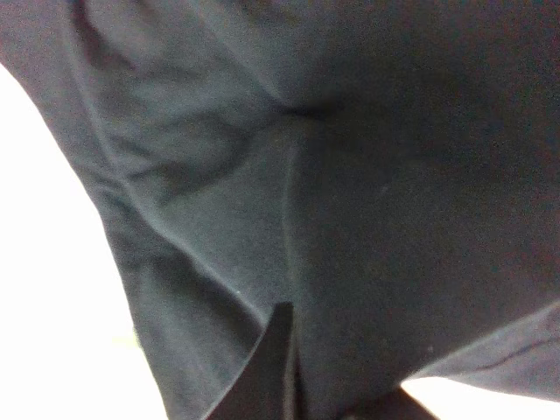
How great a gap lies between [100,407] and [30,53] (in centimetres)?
20.2

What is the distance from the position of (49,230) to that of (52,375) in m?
0.091

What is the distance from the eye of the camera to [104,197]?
0.281 metres

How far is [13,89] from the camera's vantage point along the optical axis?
28.2cm

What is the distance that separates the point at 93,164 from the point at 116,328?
0.309ft

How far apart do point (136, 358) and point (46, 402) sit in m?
0.072

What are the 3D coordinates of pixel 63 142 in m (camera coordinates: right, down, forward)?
(-0.112, -0.034, 0.278)

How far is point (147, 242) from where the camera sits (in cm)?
28.3

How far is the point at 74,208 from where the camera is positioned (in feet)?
0.952

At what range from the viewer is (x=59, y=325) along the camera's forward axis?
1.022 feet

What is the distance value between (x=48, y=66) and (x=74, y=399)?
0.192m

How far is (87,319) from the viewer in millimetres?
306

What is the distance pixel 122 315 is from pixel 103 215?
5.8cm

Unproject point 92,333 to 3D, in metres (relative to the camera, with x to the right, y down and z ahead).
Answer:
(-0.107, 0.073, 0.308)

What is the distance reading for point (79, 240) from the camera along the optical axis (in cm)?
29.5

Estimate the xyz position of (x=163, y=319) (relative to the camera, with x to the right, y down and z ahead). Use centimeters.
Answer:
(-6.2, 6.1, 28.8)

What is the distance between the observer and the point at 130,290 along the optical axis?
29.0 centimetres

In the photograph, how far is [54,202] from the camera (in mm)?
293
